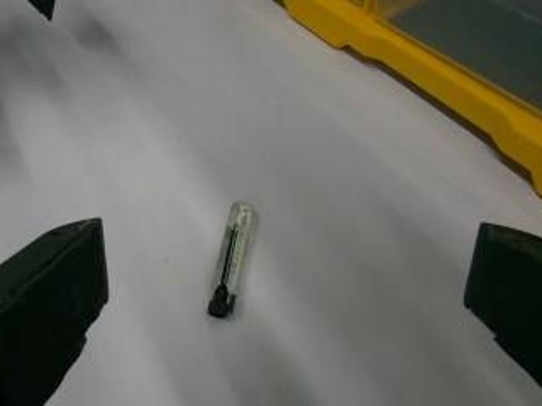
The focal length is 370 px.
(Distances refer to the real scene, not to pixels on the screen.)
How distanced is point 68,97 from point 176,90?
70mm

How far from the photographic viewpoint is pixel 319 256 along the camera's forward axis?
16.3 cm

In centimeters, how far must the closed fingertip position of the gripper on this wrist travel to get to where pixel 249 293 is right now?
5.2

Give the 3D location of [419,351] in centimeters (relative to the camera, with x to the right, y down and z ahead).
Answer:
(5.6, 5.6, 14.2)

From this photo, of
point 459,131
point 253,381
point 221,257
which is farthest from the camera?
point 459,131

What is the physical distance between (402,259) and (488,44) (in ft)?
0.356

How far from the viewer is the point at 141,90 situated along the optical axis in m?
0.224

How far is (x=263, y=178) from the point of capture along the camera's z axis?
0.186 metres

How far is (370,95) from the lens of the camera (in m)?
0.216

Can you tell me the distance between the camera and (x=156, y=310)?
5.93 inches

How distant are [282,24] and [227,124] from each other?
9.8cm

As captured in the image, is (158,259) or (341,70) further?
(341,70)

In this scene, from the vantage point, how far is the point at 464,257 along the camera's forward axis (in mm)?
162

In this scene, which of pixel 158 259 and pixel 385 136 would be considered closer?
pixel 158 259

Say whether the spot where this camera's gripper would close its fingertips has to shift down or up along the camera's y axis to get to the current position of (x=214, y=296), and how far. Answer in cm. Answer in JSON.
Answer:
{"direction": "down", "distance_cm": 3.0}

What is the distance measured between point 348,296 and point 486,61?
130 mm

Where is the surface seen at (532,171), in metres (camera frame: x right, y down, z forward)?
(0.120, -0.014, 0.176)

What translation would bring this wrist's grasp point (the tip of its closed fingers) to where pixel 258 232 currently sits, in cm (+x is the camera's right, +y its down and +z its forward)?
(-0.8, 0.5, 5.7)

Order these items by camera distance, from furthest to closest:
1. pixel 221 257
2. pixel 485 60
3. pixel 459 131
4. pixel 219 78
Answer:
1. pixel 219 78
2. pixel 459 131
3. pixel 485 60
4. pixel 221 257

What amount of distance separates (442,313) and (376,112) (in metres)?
0.112

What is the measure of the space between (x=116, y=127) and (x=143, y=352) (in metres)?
0.128

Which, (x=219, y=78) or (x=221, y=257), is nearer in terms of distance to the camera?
(x=221, y=257)

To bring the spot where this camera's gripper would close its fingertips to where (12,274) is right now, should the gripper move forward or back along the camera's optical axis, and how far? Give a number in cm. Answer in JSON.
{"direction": "back", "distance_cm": 5.2}

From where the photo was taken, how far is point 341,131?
0.202 metres

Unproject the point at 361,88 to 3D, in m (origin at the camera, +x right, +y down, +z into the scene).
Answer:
(0.053, -0.067, 0.219)

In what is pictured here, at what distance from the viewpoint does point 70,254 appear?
0.230 ft

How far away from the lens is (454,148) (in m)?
0.195
